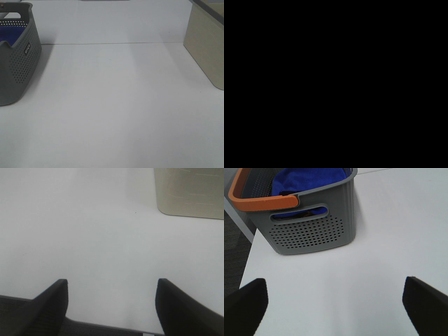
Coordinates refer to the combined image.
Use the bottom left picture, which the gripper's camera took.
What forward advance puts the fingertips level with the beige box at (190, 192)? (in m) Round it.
approx. 0.31 m
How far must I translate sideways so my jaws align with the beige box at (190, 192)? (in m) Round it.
right by 0.18 m
